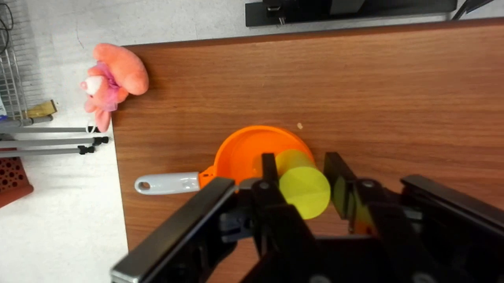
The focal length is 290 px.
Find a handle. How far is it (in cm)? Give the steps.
Position in the image: (174, 183)
Edges: (166, 174), (167, 194)
Apparent size = √((167 - 166)² + (194 - 174)²) = 20 px
True size ≈ 1.9 cm
Distance from the camera = focal length × true size / apparent size = 290 × 1.9 / 20 = 27.6 cm
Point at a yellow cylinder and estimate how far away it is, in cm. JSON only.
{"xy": [305, 189], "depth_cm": 15.5}
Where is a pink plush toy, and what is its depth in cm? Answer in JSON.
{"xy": [118, 79], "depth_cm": 25.8}
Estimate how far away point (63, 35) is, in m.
1.133
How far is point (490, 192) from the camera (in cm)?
24.3
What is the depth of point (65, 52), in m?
1.146
